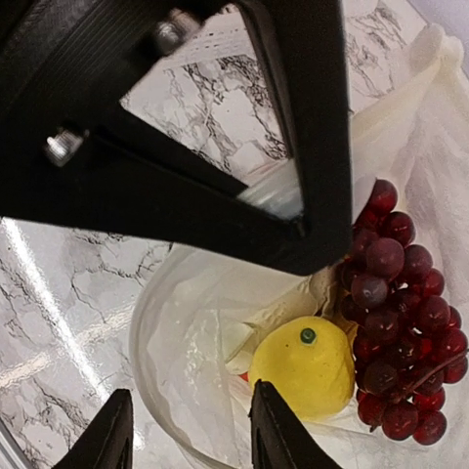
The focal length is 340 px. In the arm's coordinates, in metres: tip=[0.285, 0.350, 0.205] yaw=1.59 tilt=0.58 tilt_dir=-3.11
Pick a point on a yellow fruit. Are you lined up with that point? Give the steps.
Yellow fruit: pixel (307, 385)
Going straight down, the gripper lands at: (188, 320)
Offset right in the picture ≈ 0.053 m
Offset up in the picture ≈ -0.011 m
Picture right, in the arm's axes = (cos(yaw), sin(yaw)) = (cos(1.59), sin(1.59)) = (-0.019, 1.000)
Picture up, in the arm's axes = (-sin(yaw), cos(yaw)) = (-1.000, -0.019)
Move = offset right * picture right + offset up * picture up = 0.053 * (-0.019, 1.000) + (-0.011) * (-1.000, -0.019) = (0.010, 0.053) m
Goal = tip + move = (0.285, 0.350) + (0.010, 0.053) = (0.295, 0.403) m
Length of the move = sqrt(0.010^2 + 0.053^2) = 0.054 m
Lined up (within 0.02 m)? 0.054 >= 0.02, so no
